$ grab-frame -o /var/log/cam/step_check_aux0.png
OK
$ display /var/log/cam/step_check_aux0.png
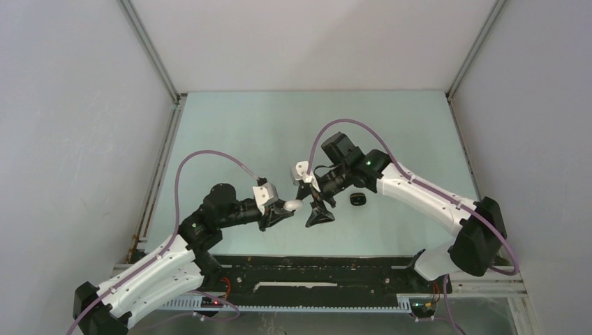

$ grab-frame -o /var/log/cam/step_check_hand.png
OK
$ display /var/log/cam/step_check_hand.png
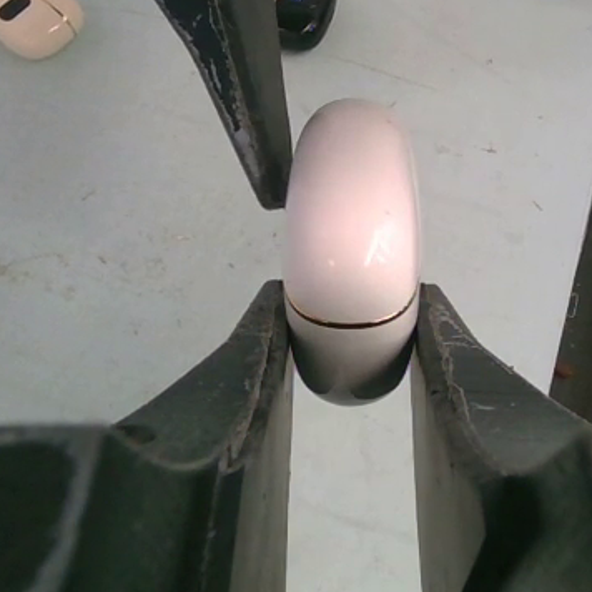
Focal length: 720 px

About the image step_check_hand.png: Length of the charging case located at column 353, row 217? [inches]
around 2.1 inches

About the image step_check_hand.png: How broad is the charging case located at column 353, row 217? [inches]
around 0.9 inches

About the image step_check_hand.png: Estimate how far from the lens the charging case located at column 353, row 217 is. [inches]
around 4.4 inches

